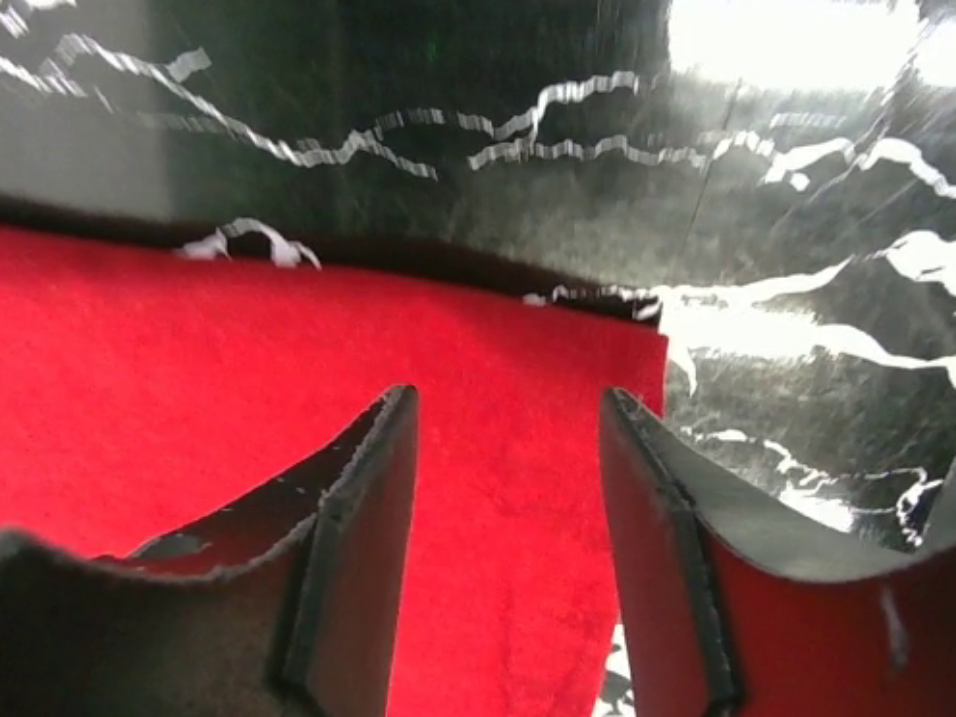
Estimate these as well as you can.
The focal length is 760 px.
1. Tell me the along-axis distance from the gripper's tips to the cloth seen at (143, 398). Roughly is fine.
Roughly 3 cm
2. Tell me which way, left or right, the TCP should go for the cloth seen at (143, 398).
Left
